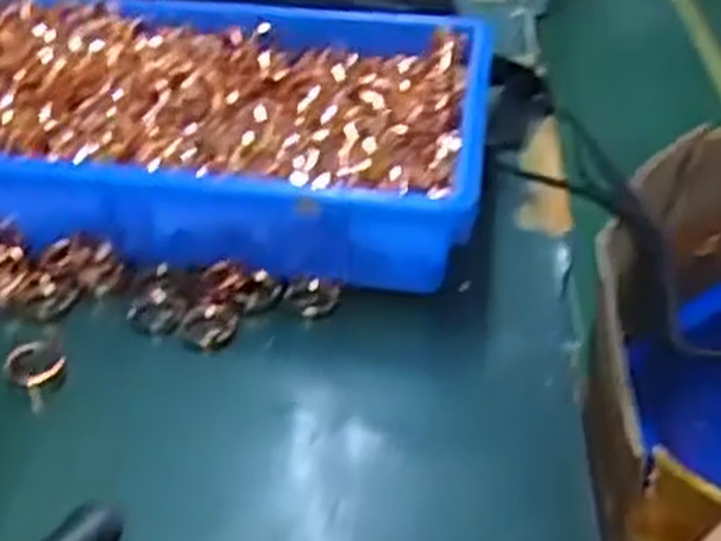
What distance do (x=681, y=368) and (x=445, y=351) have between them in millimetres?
391

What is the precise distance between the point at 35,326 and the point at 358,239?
0.539 ft

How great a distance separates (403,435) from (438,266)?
0.330 ft

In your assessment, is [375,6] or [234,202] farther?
[375,6]

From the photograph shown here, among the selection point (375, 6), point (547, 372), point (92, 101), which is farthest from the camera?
point (375, 6)

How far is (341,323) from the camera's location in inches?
20.32

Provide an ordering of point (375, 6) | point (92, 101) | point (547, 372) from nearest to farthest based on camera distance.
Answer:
point (547, 372), point (92, 101), point (375, 6)

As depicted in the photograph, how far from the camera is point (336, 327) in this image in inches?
20.26

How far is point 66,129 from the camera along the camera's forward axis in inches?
23.10

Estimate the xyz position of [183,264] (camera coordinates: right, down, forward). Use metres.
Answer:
(-0.093, -0.003, 0.534)

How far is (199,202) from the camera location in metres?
0.503

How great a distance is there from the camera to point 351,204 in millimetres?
490

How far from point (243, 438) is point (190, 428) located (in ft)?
0.079

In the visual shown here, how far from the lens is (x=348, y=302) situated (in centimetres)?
52.7

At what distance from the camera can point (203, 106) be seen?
0.641 metres

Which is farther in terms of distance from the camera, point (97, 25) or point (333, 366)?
point (97, 25)

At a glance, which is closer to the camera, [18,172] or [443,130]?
[18,172]

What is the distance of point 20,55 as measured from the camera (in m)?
0.644

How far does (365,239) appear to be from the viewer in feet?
1.662

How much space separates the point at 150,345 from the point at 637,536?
0.280 metres

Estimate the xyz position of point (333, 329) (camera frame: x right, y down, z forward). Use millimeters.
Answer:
(-14, 29, 512)

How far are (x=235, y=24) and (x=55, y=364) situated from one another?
0.974 feet

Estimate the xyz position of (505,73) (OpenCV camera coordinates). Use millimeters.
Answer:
(100, -137, 721)
